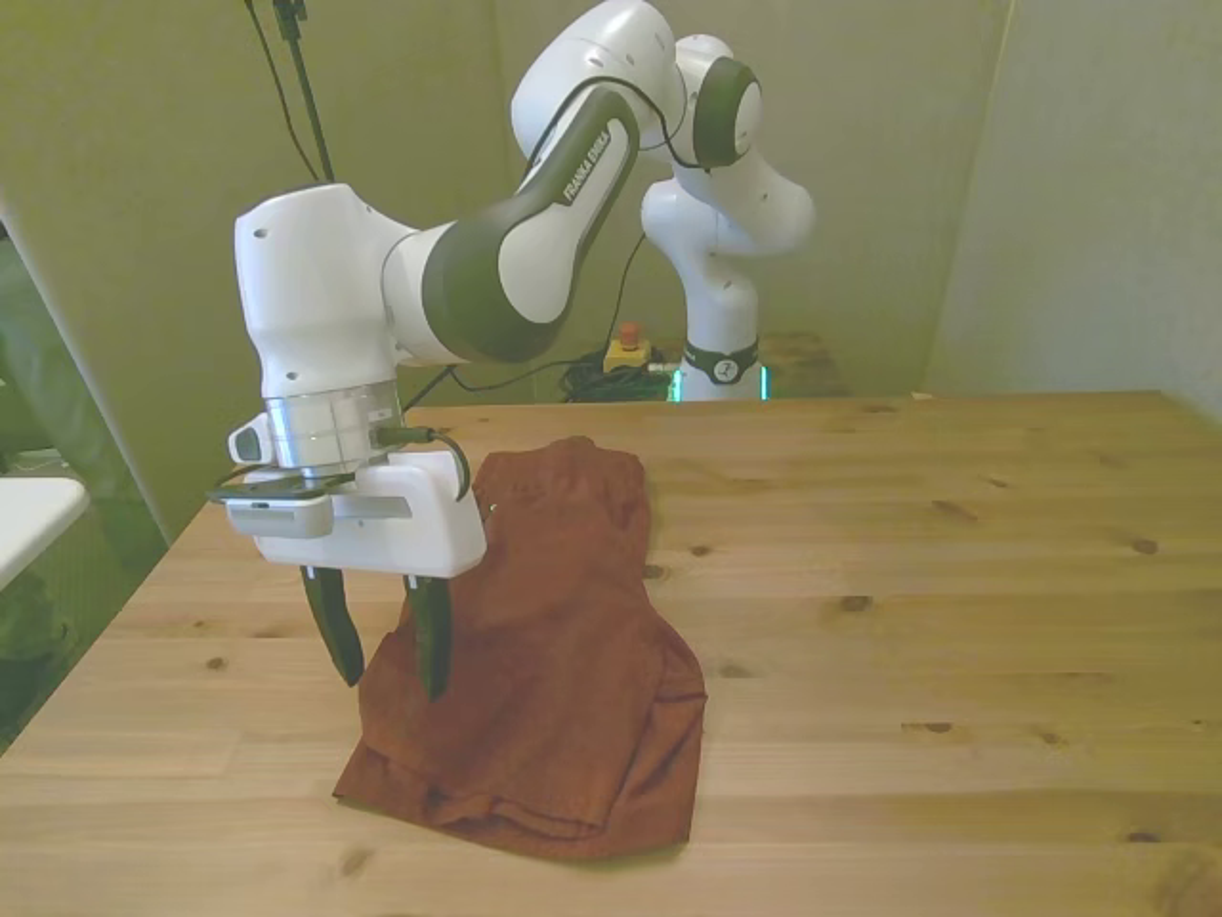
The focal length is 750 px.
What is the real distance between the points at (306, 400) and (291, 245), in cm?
9.3
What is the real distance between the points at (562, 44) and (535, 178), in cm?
18.1
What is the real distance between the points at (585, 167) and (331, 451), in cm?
26.5
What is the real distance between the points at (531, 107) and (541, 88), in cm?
1.6
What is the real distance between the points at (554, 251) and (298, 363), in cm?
17.7
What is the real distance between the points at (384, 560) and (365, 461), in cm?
6.8
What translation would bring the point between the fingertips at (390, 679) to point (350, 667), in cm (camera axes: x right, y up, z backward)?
-3.6, 0.3, -1.8
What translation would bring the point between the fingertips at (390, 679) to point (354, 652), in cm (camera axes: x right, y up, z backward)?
-3.4, 1.4, -2.2
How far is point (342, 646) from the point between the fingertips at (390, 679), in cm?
4.7
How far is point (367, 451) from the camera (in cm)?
48.5
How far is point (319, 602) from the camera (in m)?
0.556
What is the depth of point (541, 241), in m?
0.479
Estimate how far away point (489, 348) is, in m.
0.478
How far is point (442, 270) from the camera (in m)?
0.464
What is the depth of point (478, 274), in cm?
45.5
